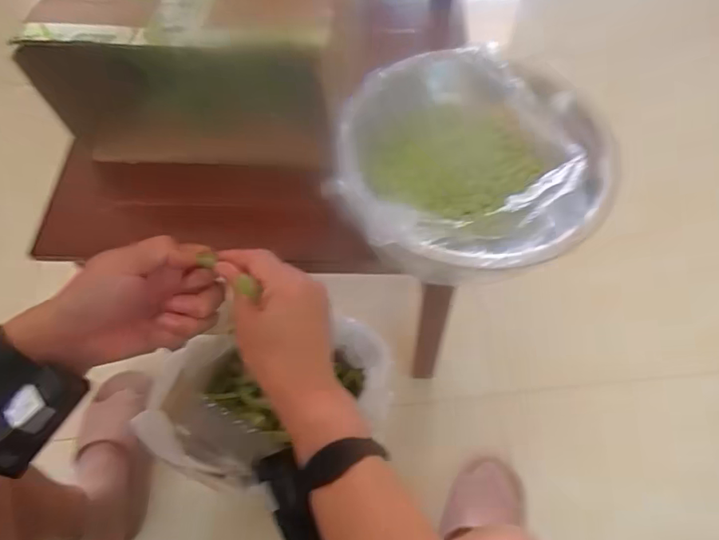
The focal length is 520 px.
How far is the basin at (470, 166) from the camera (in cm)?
47.5
